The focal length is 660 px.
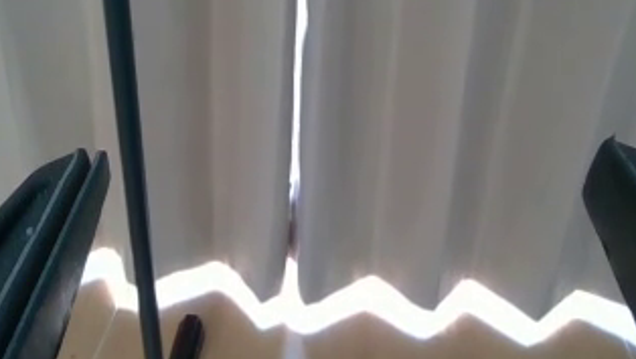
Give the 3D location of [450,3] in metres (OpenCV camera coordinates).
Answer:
(0.157, -0.212, 0.800)

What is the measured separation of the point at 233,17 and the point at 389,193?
33.9 cm

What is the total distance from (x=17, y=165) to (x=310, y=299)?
1.641 feet

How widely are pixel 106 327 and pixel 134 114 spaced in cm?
52.0

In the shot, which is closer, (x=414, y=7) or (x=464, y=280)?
(x=414, y=7)

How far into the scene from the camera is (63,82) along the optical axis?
2.989ft

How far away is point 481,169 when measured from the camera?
0.94m

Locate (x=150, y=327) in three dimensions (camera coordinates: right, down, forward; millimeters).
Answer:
(-190, 166, 732)

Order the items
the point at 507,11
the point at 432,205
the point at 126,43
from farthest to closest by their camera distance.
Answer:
the point at 432,205, the point at 507,11, the point at 126,43

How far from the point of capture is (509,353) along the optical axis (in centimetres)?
102.2

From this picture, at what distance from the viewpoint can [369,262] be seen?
41.64 inches

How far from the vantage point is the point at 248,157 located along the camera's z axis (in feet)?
3.12

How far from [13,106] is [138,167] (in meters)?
0.41

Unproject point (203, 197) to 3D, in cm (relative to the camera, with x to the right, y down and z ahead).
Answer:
(-18.0, 2.7, 101.9)

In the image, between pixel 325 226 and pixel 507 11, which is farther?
pixel 325 226

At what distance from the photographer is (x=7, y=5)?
33.32 inches

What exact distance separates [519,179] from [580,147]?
97 mm

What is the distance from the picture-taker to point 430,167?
0.92 m

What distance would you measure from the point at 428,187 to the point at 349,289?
0.23 metres

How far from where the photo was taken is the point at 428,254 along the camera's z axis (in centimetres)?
100.2

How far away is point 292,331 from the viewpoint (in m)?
1.03

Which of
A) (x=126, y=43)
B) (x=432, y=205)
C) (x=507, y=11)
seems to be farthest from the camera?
(x=432, y=205)

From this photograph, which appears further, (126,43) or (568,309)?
(568,309)
